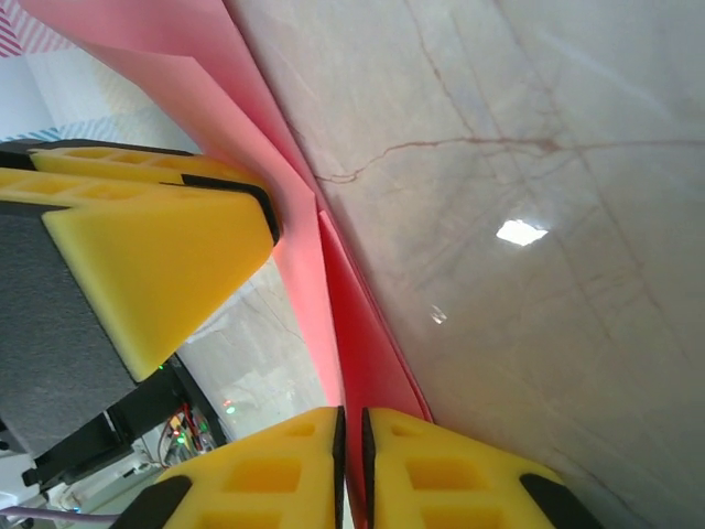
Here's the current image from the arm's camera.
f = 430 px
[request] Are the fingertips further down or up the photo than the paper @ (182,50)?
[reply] down
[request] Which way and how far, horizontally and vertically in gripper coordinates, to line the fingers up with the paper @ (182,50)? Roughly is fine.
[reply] left: 4 centimeters; up: 7 centimeters
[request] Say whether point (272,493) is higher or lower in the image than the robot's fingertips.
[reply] lower
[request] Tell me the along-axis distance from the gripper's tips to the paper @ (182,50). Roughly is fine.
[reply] ~5 centimeters
